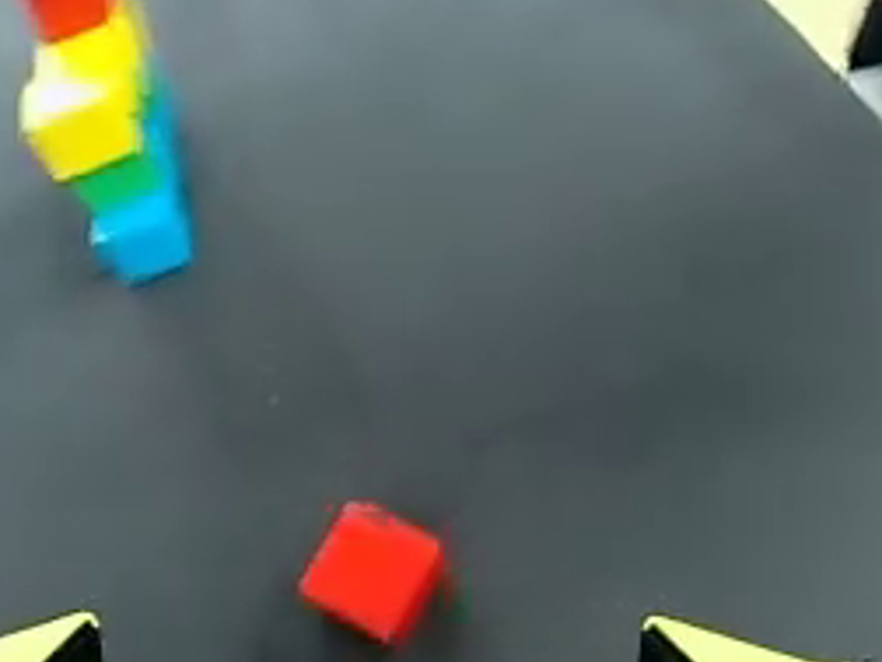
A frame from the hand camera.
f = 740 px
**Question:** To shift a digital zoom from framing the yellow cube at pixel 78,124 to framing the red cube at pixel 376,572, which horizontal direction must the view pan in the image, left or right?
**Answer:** right

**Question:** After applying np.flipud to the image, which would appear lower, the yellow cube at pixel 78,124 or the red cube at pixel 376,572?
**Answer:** the yellow cube

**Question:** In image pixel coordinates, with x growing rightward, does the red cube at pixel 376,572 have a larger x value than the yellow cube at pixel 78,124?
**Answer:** yes

